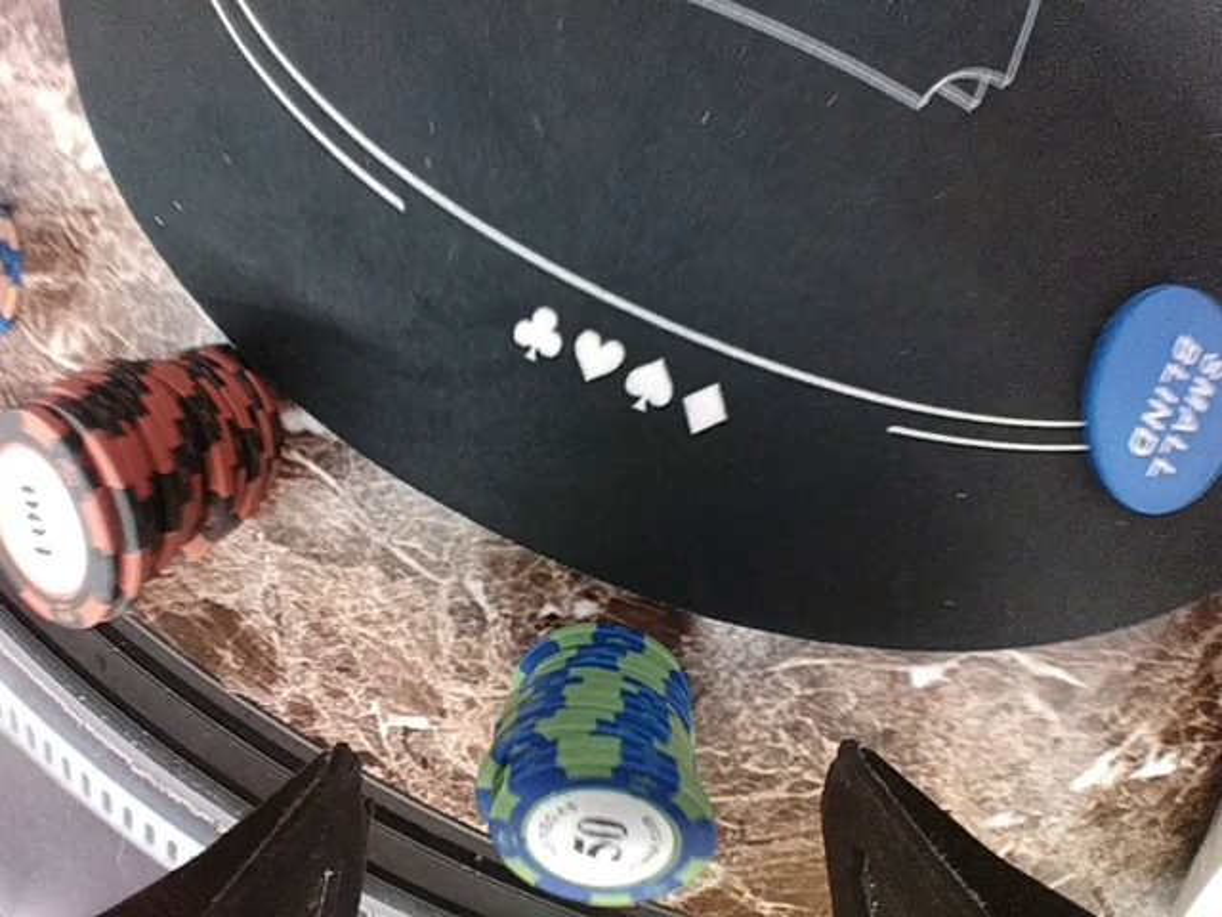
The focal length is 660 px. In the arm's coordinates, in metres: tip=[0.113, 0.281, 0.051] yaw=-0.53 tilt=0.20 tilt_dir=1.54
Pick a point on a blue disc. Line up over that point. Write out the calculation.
Blue disc: at (1156, 363)
Going straight down, the gripper lands at: (596, 790)
Error right in the picture ≈ 0.111 m
Error up in the picture ≈ 0.067 m
Picture right, in the arm's axes = (cos(yaw), sin(yaw)) = (cos(-0.53), sin(-0.53)) = (0.863, -0.506)
Picture up, in the arm's axes = (-sin(yaw), cos(yaw)) = (0.506, 0.863)
Move = error right × picture right + error up × picture up = 0.111 × (0.863, -0.506) + 0.067 × (0.506, 0.863) = (0.130, 0.002) m
Goal = tip + move = (0.113, 0.281) + (0.130, 0.002) = (0.243, 0.283) m
Distance to move = √(0.130² + 0.002²) = 0.130 m
Already lined up (within 0.02 m)? 0.130 ≥ 0.02, so no
